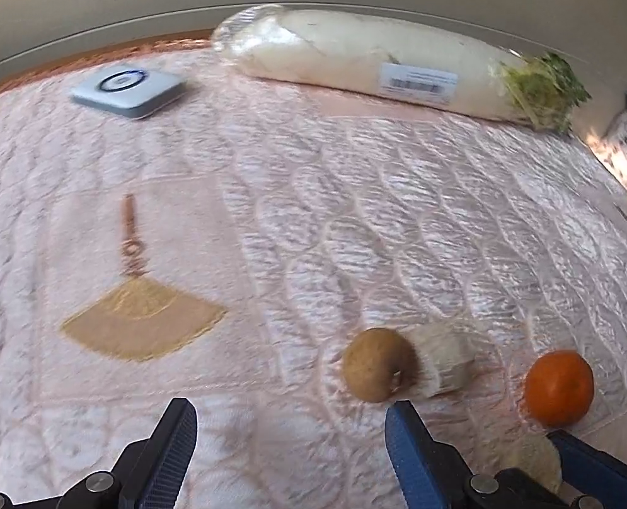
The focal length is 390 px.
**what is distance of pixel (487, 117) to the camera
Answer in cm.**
30cm

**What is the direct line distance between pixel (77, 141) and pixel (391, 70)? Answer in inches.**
9in

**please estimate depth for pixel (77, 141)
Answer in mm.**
235mm

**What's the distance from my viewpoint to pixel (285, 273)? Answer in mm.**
179mm

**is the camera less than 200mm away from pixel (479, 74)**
no

